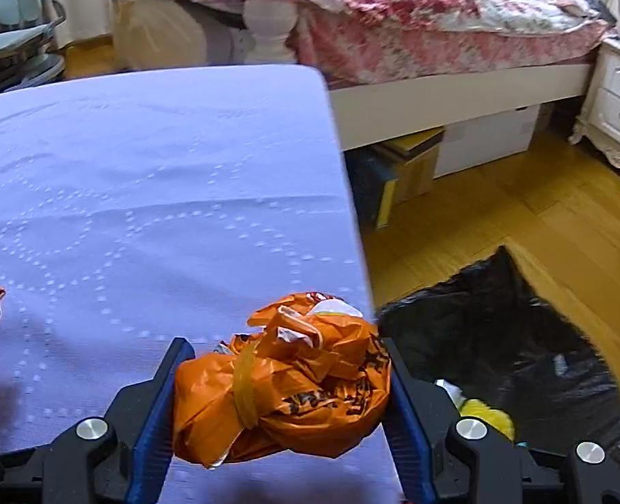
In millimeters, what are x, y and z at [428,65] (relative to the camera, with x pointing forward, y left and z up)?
(920, -293, 450)

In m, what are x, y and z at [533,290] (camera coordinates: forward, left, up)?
(0.369, -0.219, -0.038)

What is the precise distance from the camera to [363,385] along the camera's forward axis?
0.093 m

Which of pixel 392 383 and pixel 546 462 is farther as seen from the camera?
pixel 392 383

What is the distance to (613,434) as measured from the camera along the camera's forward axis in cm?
26.7

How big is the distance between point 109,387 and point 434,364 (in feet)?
1.001

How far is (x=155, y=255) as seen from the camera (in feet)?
0.691

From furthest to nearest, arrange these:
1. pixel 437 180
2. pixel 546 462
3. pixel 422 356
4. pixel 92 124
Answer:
pixel 437 180 > pixel 422 356 > pixel 92 124 > pixel 546 462

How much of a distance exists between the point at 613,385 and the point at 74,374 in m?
0.409

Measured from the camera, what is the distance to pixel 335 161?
0.918 ft

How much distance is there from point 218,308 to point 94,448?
4.83 inches

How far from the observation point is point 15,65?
1916mm

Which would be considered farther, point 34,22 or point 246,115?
point 34,22

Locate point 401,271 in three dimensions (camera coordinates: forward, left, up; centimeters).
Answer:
(103.6, -22.9, -4.9)

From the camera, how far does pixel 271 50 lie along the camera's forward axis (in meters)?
0.671

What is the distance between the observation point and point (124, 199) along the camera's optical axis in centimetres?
24.6

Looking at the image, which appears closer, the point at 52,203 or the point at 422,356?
the point at 52,203

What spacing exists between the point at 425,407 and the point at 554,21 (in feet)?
4.947

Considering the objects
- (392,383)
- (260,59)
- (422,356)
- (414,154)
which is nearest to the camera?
(392,383)

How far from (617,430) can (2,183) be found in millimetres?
547

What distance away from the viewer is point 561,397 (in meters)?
0.329

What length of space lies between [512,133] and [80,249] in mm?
1549

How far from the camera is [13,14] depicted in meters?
1.675
